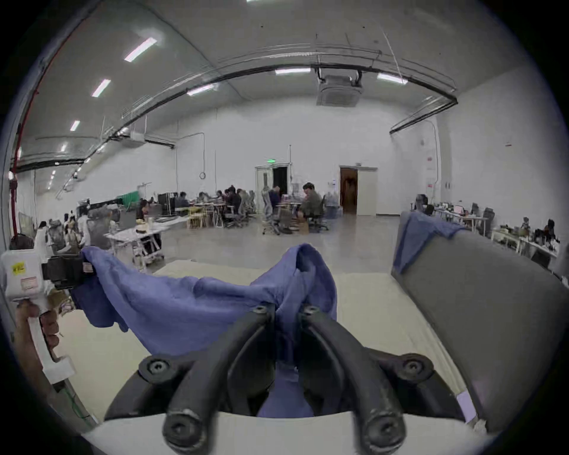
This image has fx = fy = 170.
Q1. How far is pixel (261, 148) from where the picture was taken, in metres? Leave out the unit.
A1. 6.741

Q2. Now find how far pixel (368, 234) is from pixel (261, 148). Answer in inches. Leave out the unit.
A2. 216.1

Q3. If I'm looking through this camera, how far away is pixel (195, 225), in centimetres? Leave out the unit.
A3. 518.1

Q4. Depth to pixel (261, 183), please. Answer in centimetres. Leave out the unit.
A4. 710.8

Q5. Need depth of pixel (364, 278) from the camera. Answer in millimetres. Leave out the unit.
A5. 1155

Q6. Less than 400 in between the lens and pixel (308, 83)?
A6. yes

